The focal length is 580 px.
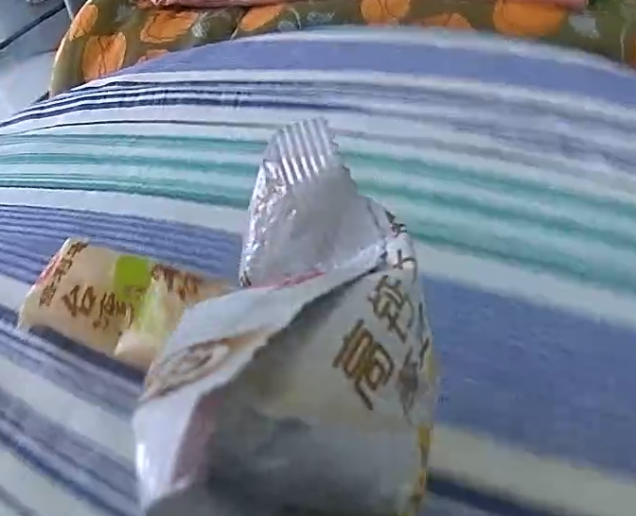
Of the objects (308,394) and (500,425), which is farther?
(500,425)

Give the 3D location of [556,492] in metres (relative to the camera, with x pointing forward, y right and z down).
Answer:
(0.124, 0.059, 0.054)

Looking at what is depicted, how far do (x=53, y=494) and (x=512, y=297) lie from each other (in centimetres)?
15.0

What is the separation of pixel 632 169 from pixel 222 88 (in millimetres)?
219

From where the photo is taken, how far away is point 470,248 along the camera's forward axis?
0.193 meters

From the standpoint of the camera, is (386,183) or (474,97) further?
(474,97)

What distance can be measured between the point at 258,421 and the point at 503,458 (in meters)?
0.091

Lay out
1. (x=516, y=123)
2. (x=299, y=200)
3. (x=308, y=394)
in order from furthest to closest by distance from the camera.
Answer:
1. (x=516, y=123)
2. (x=299, y=200)
3. (x=308, y=394)

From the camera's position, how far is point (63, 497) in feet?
0.469

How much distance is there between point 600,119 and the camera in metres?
0.251

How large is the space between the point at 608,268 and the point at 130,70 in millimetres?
343

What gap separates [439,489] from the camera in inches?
5.13

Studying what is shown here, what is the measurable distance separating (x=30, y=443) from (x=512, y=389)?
0.475ft

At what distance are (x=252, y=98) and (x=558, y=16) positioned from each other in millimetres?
200

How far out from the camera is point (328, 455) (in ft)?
0.225

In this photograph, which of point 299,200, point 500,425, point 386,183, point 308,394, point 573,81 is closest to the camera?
point 308,394

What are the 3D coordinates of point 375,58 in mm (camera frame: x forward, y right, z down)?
(328, 33, -119)

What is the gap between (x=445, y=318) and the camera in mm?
171

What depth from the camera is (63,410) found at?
0.167 m

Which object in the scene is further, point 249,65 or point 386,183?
point 249,65

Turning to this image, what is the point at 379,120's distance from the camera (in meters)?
0.265

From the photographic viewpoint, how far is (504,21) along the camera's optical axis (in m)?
0.340

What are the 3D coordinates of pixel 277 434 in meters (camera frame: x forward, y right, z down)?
(0.067, -0.005, 0.021)
